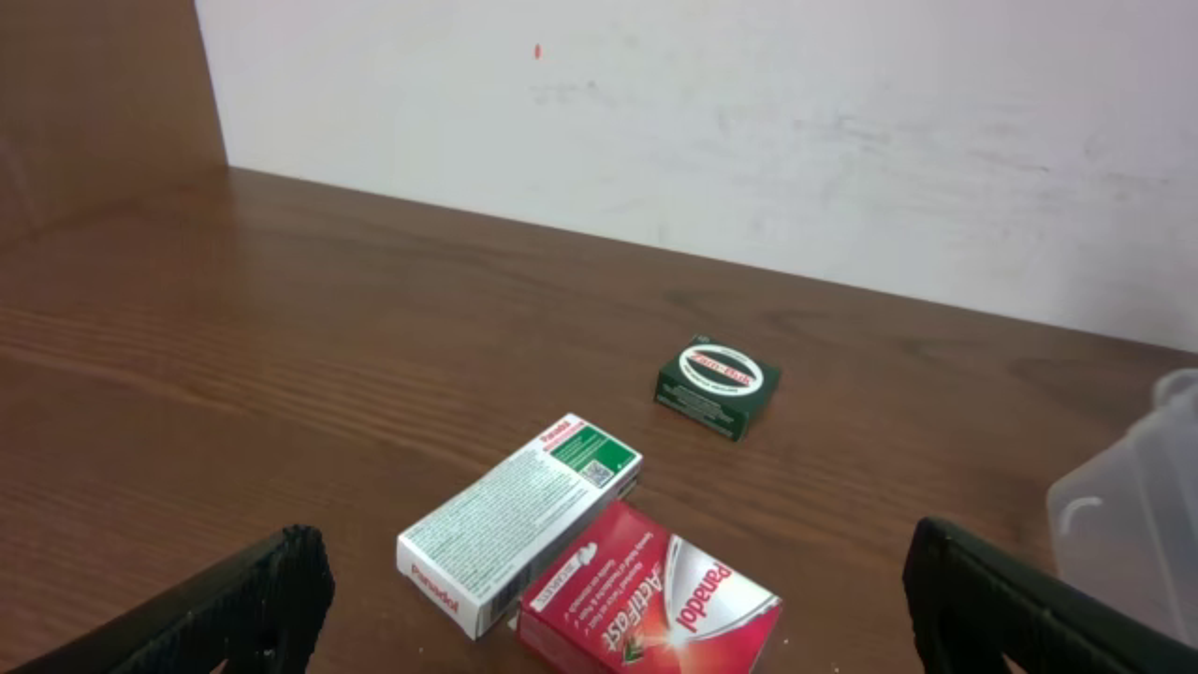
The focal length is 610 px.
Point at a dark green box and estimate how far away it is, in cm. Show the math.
Pixel: (717, 384)
Edge pixels: (671, 361), (763, 407)
Apparent size = √((763 − 671)² + (407 − 361)²) = 103 px
Actual size ≈ 6.5 cm
Depth = focal length × actual size / apparent size = 610 × 6.5 / 103 = 38.5 cm
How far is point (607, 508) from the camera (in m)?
0.29
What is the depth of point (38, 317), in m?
0.41
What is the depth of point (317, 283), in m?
0.49
